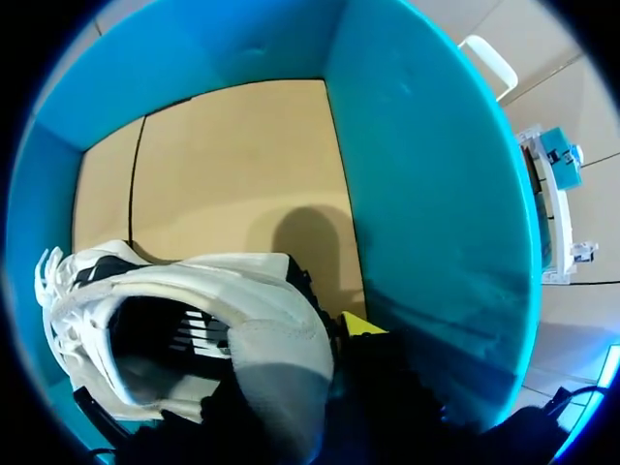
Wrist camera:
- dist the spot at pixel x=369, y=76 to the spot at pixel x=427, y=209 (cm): 9.0
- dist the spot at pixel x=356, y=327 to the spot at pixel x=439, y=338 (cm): 4.2
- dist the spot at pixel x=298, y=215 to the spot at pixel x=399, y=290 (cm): 9.3
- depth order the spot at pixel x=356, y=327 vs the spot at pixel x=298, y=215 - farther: spot at pixel x=298, y=215
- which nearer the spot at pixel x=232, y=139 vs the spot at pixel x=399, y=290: spot at pixel x=399, y=290
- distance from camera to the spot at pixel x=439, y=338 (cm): 7.3
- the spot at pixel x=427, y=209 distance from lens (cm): 7.8
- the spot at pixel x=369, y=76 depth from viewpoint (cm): 9.4
